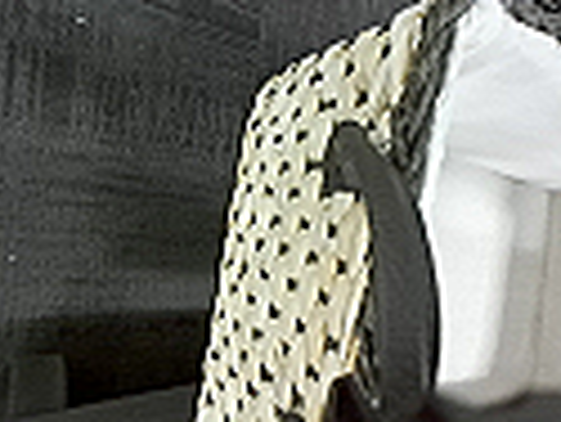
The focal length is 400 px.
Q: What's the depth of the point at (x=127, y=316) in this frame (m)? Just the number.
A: 0.566
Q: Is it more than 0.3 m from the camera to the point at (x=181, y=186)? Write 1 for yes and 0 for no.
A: 1
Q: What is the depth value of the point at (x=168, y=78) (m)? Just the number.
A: 0.571
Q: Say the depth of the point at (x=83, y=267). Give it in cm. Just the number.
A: 53.0
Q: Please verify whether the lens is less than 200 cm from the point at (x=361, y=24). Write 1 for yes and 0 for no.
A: 1
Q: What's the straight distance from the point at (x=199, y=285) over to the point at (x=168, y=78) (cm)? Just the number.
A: 30.6
